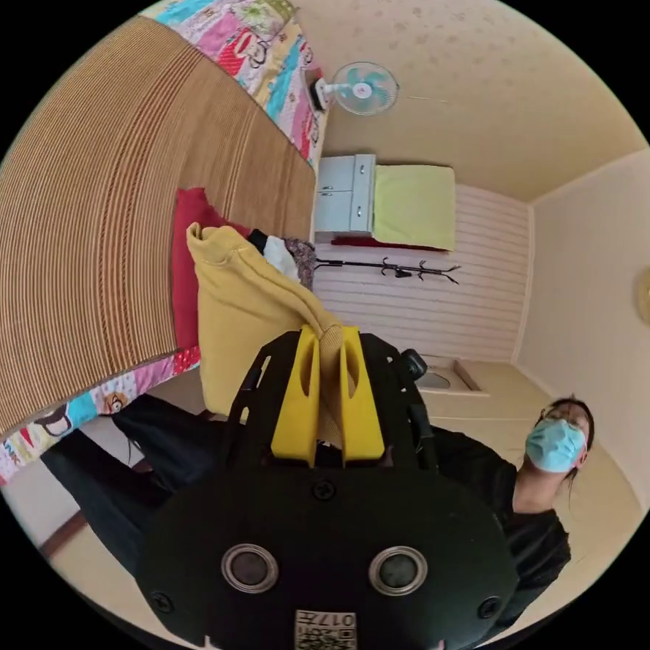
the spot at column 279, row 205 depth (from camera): 95.0 cm
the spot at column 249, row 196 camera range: 71.8 cm
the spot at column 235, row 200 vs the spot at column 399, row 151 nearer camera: The spot at column 235, row 200
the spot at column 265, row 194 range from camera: 82.3 cm
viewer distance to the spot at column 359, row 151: 227.0 cm
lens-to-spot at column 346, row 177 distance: 244.7 cm
